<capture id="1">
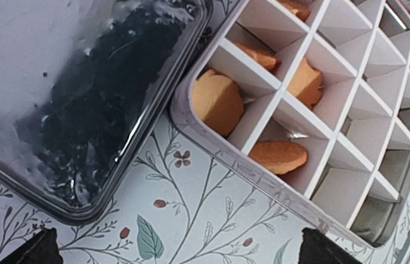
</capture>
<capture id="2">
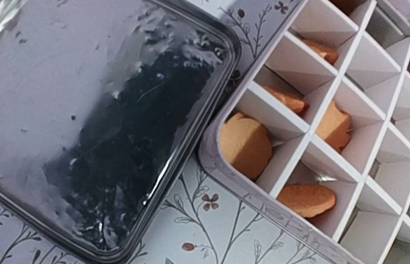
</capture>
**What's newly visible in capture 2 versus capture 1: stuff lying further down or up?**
up

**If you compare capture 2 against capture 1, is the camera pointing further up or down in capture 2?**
up

